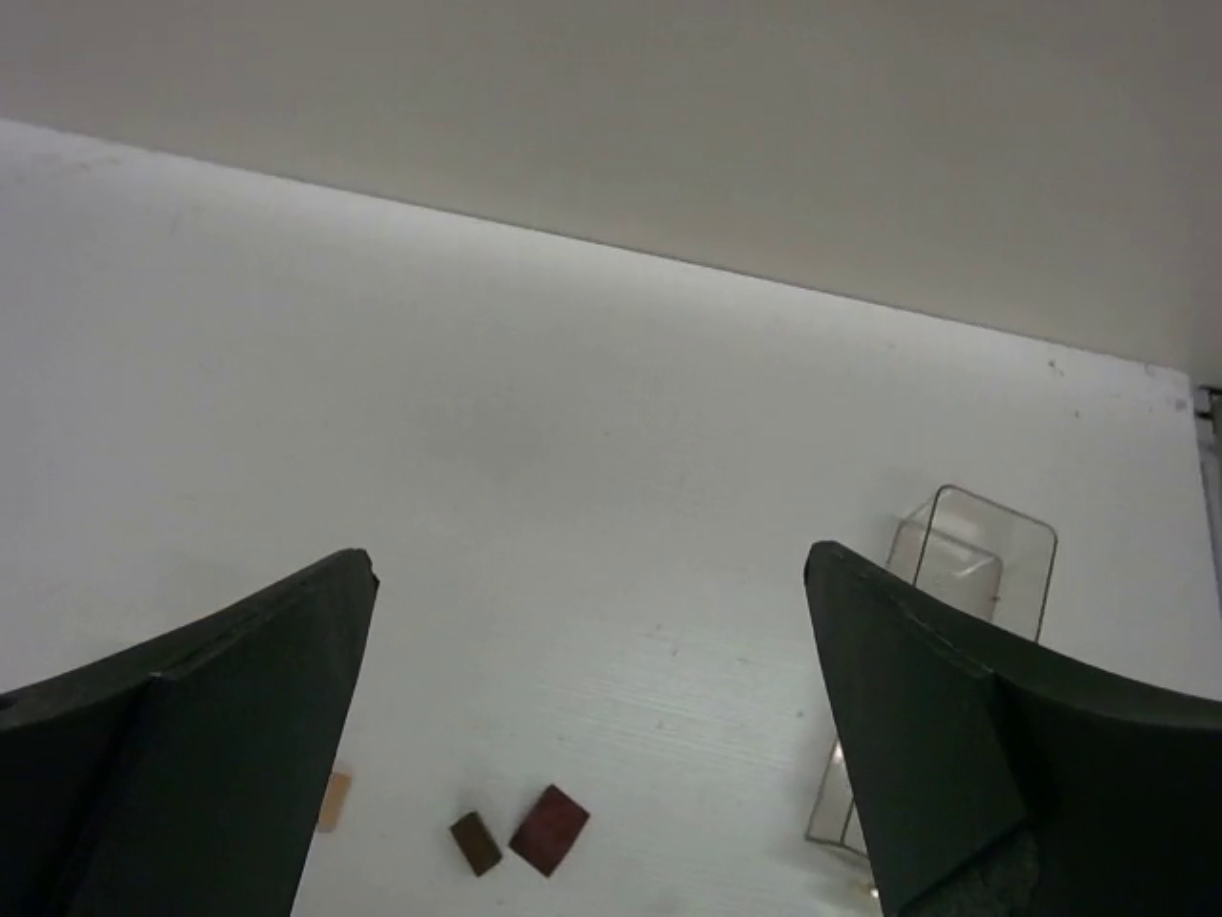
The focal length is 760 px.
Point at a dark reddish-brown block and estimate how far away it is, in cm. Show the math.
Pixel: (545, 839)
Opposite edges: (527, 815), (571, 846)
Apparent size = sqrt((571 - 527)^2 + (846 - 815)^2) = 54 px
True size ≈ 3.0 cm
Depth = focal length * true size / apparent size = 760 * 3.0 / 54 = 42.2 cm
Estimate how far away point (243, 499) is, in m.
0.484
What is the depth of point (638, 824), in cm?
42.9
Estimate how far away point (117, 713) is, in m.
0.074
